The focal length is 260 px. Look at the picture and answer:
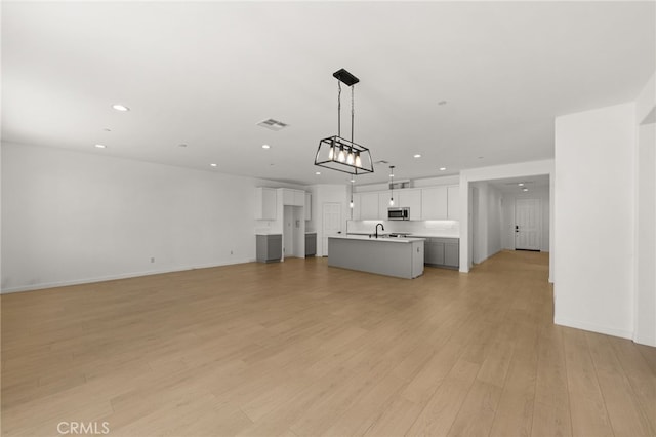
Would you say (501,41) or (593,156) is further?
(593,156)

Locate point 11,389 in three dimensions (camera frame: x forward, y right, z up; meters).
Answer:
(2.19, -2.65, -1.43)

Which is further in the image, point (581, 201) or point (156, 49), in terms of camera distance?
point (581, 201)

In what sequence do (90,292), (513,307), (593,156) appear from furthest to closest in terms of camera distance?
(90,292) > (513,307) > (593,156)

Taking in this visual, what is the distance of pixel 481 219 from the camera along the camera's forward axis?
29.5ft

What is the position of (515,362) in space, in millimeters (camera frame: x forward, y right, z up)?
(2615, 1867, -1437)

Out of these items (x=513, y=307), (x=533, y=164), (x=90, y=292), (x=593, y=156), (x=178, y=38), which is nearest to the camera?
(x=178, y=38)

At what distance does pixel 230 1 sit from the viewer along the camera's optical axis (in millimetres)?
1725

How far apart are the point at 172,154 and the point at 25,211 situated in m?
2.95

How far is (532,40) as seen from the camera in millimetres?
2084

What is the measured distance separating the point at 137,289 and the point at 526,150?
836cm

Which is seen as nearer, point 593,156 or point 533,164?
point 593,156

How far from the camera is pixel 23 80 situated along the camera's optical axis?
2.77 metres

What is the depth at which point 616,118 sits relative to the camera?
3.29 metres

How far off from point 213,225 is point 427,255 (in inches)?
265

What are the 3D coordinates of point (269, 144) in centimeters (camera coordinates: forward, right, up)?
(501, -113, 142)

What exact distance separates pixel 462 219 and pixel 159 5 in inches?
299

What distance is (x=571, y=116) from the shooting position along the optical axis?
3559 millimetres

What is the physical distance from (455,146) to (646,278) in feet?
10.4

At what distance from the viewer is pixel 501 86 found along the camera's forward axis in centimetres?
282

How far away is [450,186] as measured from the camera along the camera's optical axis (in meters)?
7.96

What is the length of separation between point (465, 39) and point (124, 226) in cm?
765

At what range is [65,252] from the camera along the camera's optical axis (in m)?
5.66
